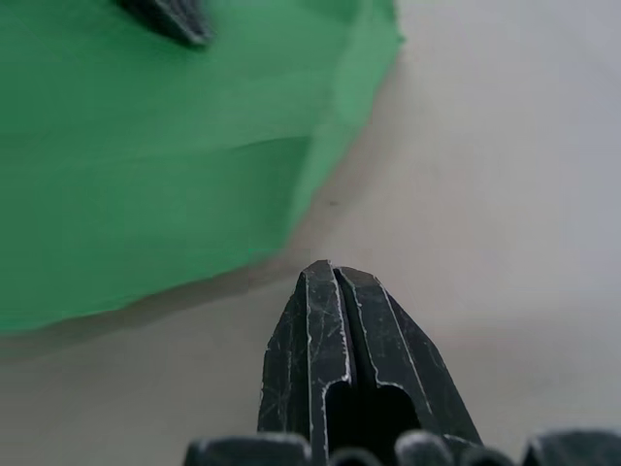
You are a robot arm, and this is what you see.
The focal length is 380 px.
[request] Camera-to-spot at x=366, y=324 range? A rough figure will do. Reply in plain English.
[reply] The spot at x=366, y=324 sits 7cm from the camera.
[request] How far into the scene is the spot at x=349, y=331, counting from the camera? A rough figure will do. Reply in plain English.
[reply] The spot at x=349, y=331 is at a depth of 7cm.
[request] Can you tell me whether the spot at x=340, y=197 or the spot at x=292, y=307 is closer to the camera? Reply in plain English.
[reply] From the camera's viewpoint, the closer of the spot at x=340, y=197 and the spot at x=292, y=307 is the spot at x=292, y=307.
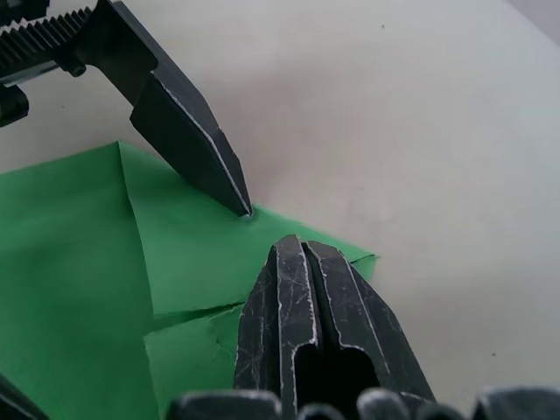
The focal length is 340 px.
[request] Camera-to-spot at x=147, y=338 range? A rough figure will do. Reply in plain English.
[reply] The spot at x=147, y=338 sits 10cm from the camera.
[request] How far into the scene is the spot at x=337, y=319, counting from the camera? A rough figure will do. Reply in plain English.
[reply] The spot at x=337, y=319 is at a depth of 6cm.
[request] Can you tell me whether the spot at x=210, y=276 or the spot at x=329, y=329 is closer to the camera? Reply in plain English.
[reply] From the camera's viewpoint, the closer of the spot at x=210, y=276 and the spot at x=329, y=329 is the spot at x=329, y=329.
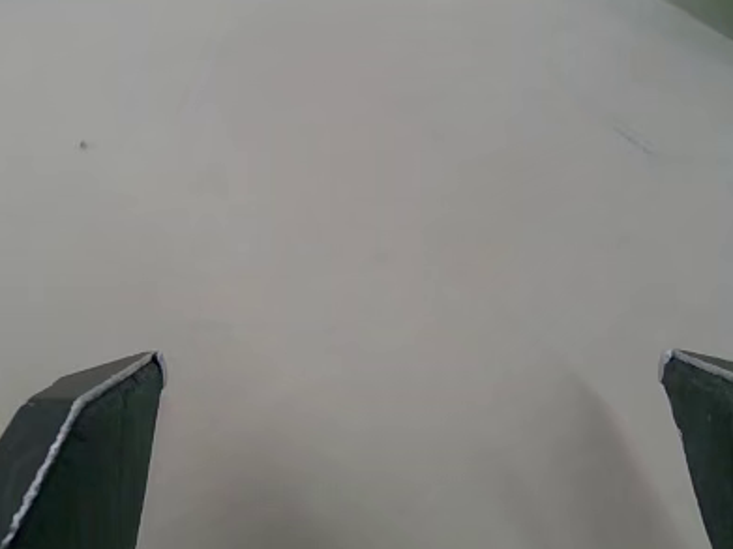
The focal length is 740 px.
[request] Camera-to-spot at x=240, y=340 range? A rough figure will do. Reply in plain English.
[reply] The spot at x=240, y=340 sits 13cm from the camera.
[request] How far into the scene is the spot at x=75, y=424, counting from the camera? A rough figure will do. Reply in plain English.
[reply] The spot at x=75, y=424 is at a depth of 7cm.
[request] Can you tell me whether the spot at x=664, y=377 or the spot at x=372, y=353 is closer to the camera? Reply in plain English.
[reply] From the camera's viewpoint, the closer of the spot at x=664, y=377 and the spot at x=372, y=353 is the spot at x=664, y=377.
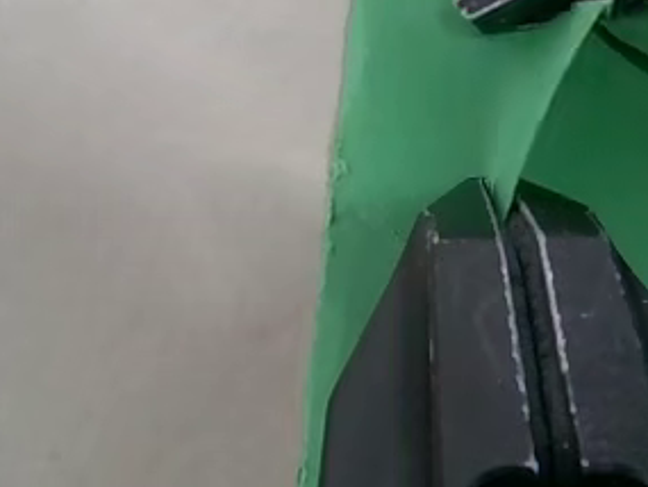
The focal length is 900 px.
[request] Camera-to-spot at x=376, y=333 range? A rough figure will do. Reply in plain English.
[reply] The spot at x=376, y=333 sits 7cm from the camera.
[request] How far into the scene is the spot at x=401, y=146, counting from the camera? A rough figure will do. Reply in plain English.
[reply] The spot at x=401, y=146 is at a depth of 10cm.
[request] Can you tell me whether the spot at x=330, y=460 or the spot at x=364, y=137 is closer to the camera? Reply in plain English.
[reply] From the camera's viewpoint, the closer of the spot at x=330, y=460 and the spot at x=364, y=137 is the spot at x=330, y=460.
